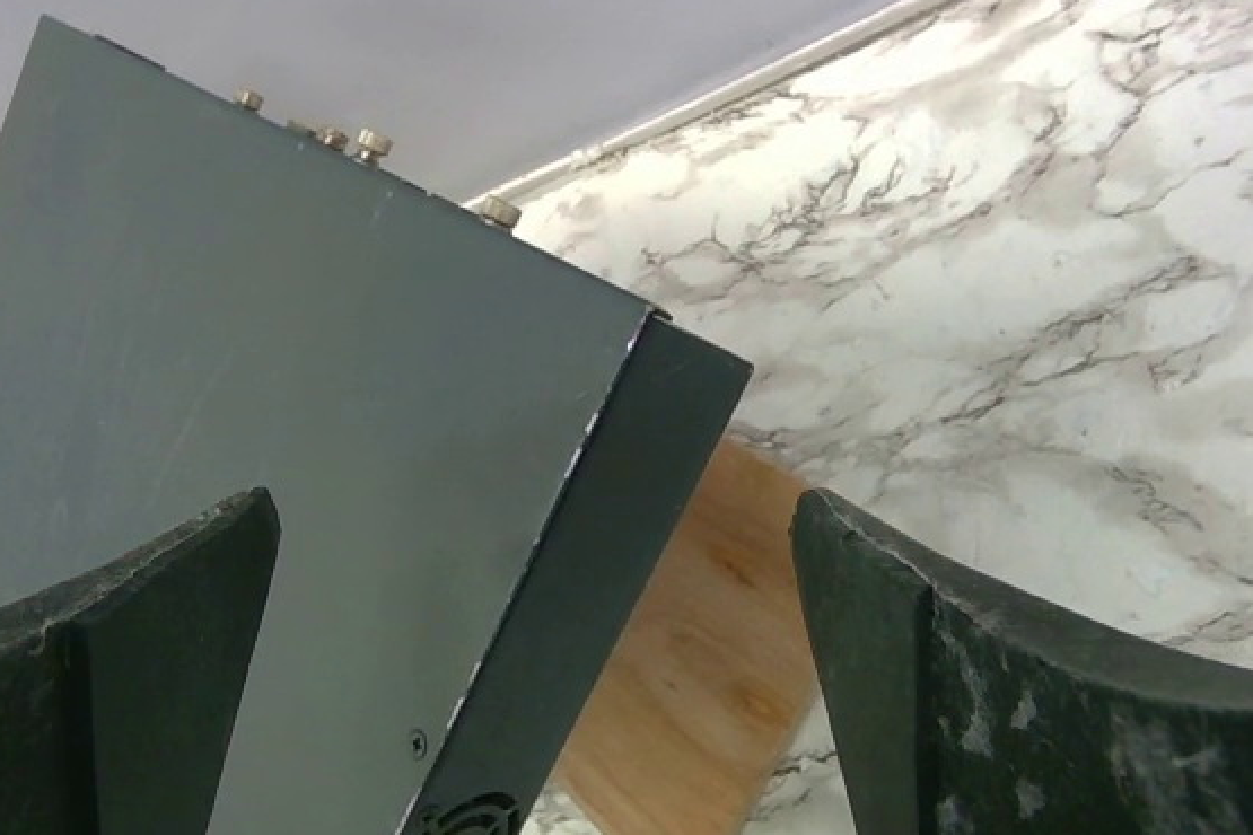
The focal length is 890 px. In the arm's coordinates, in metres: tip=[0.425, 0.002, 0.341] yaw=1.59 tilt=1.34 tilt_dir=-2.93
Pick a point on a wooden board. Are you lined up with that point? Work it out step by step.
Wooden board: at (705, 691)
Spot straight below the gripper: (1034, 660)
Gap right in the image ~ -0.159 m
Gap up in the image ~ -0.003 m
Image right, in the arm's axes = (cos(yaw), sin(yaw)) = (cos(1.59), sin(1.59)) = (-0.019, 1.000)
Image up, in the arm's axes = (-sin(yaw), cos(yaw)) = (-1.000, -0.019)
Move = gap right * image right + gap up * image up = -0.159 * (-0.019, 1.000) + (-0.003) * (-1.000, -0.019) = (0.006, -0.159) m
Target = tip + move = (0.425, 0.002) + (0.006, -0.159) = (0.431, -0.157) m
Distance to move = sqrt(0.006**2 + (-0.159)**2) = 0.159 m
Lined up (within 0.02 m)? 0.159 >= 0.02, so no
